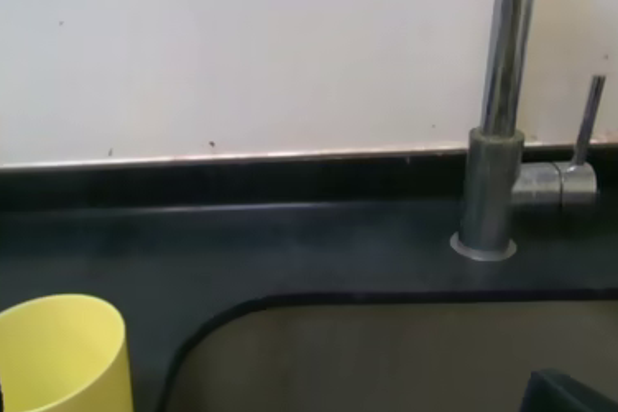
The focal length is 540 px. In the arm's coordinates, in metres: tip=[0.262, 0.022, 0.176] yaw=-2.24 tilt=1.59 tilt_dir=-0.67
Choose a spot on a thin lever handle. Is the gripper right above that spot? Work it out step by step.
Thin lever handle: pixel (585, 119)
Spot straight below the gripper: below the picture
Gap right in the picture ≈ 0.207 m
Gap up in the picture ≈ 0.277 m
Picture right, in the arm's axes = (cos(yaw), sin(yaw)) = (cos(-2.24), sin(-2.24)) = (-0.620, -0.784)
Picture up, in the arm's axes = (-sin(yaw), cos(yaw)) = (0.784, -0.620)
Move = gap right × picture right + gap up × picture up = 0.207 × (-0.620, -0.784) + 0.277 × (0.784, -0.620) = (0.089, -0.334) m
Goal = tip + move = (0.262, 0.022) + (0.089, -0.334) = (0.351, -0.312) m
Length of the move = √(0.089² + (-0.334)²) = 0.346 m
Lined up (within 0.02 m)? 0.346 ≥ 0.02, so no
